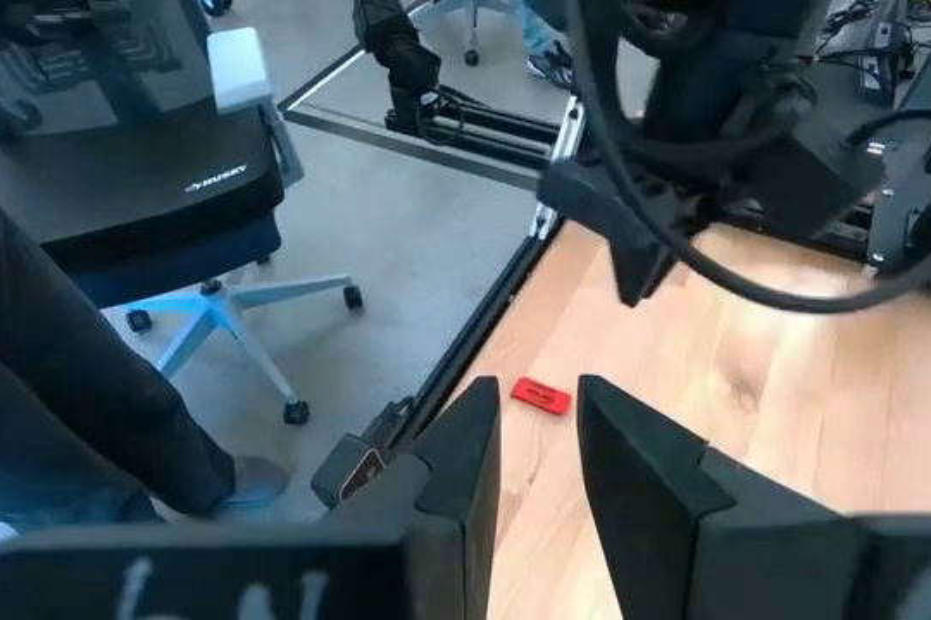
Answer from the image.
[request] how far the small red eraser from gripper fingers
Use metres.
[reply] 0.376 m
